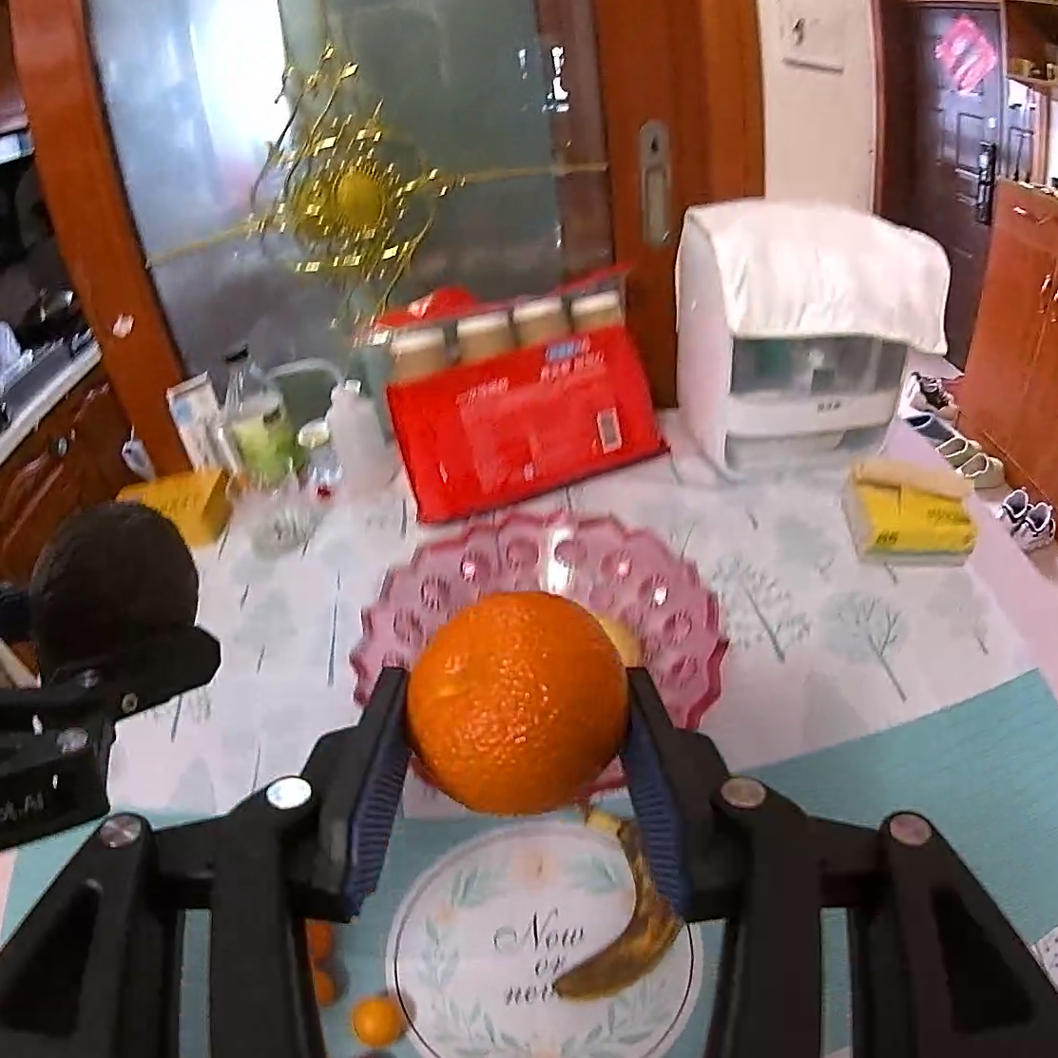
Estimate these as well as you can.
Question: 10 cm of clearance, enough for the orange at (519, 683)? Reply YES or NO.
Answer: YES.

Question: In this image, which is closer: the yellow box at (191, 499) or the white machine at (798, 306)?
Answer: The white machine.

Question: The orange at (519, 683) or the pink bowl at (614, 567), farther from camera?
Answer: The pink bowl, it's more distant.

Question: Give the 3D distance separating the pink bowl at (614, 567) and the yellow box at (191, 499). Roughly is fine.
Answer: Approximately 52 cm.

